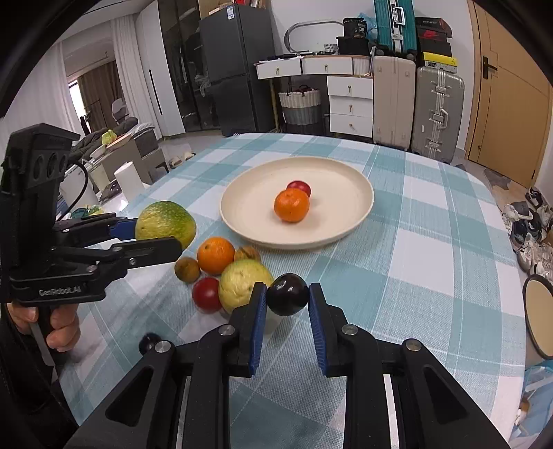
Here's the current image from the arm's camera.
Which side of the small brownish fruit at <187, 269>, right or left in the camera view, faces away from the small red fruit at <299, 185>?
Answer:
left
Would moving the gripper rightward in the image take it from the mandarin at <291, 204> toward the small brownish fruit at <187, 269>?
Answer:
no
Viewed upside down, would the small red fruit at <299, 185> look lower in the photo than the pale yellow-green fruit at <244, 284>?
Answer:
yes
